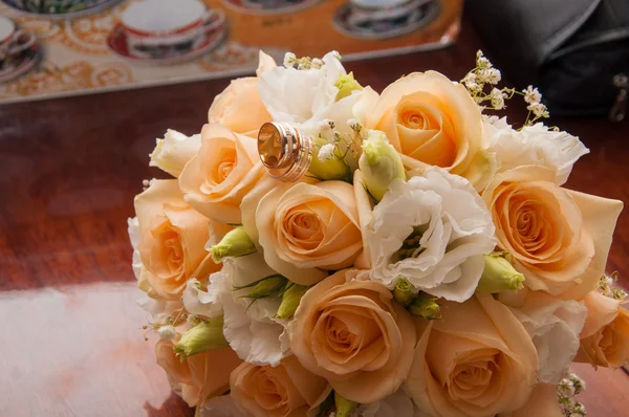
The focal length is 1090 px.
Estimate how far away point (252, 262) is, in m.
0.441
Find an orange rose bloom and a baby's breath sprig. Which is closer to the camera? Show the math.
Orange rose bloom: at (353, 336), depth ~ 42.5 cm
Baby's breath sprig: at (500, 95), depth ~ 46.9 cm
Depths: 42.5 < 46.9
Closer: orange rose bloom
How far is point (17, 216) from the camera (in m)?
0.670
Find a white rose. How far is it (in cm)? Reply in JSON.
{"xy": [430, 235], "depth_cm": 41.0}
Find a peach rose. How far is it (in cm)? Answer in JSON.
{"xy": [430, 124], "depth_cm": 43.8}
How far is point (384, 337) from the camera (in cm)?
42.1
